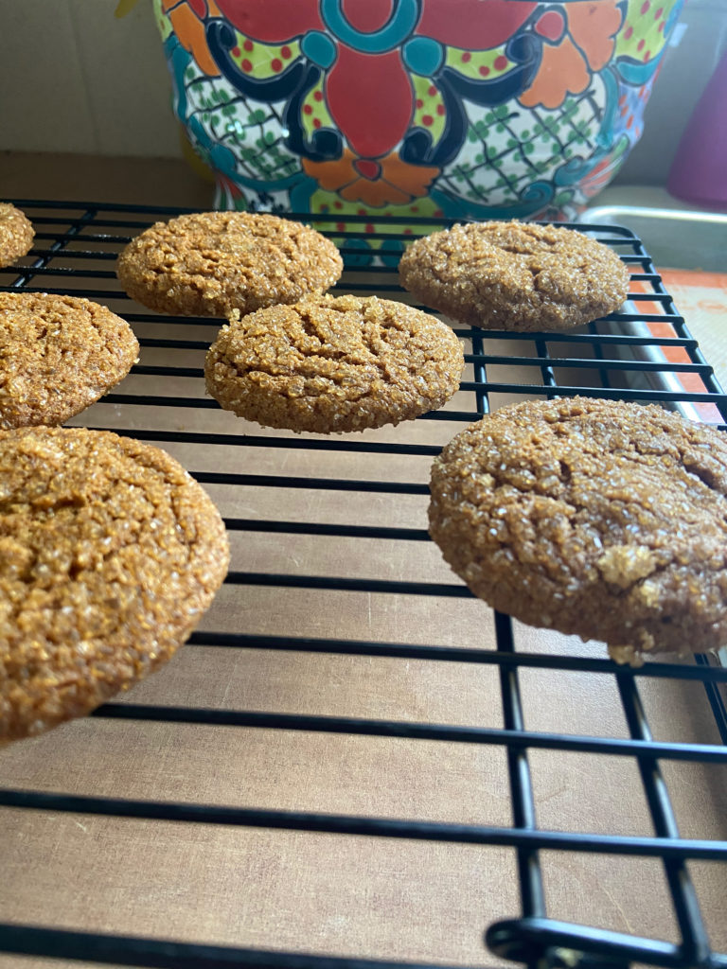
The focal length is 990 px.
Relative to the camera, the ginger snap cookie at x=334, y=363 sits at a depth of 10.3 inches.
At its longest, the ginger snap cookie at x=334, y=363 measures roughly 2.7 inches.
